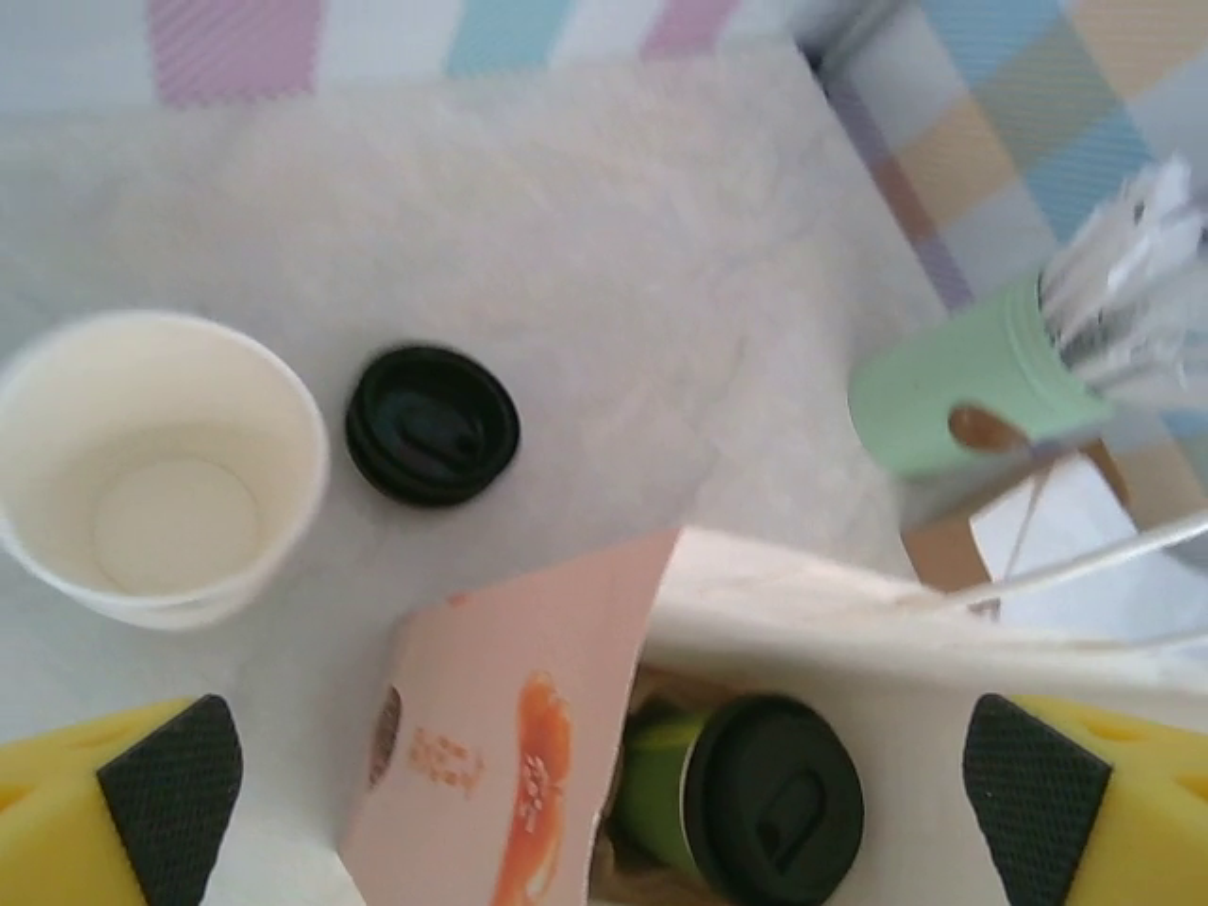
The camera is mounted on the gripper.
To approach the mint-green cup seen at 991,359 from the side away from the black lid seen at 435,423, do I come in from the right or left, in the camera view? right
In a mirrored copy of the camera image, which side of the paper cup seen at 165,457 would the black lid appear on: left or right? left
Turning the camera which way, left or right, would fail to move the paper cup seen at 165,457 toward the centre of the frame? right
